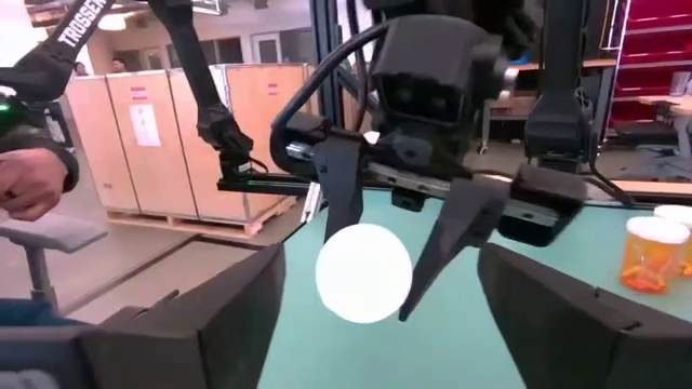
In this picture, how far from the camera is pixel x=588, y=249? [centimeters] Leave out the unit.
41.1
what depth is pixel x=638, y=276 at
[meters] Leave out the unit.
0.338
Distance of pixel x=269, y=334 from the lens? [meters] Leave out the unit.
0.091
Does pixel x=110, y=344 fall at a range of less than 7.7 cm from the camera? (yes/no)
Yes
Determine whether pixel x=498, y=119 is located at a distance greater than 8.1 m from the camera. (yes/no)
No
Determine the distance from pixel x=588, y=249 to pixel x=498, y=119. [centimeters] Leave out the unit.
361.1
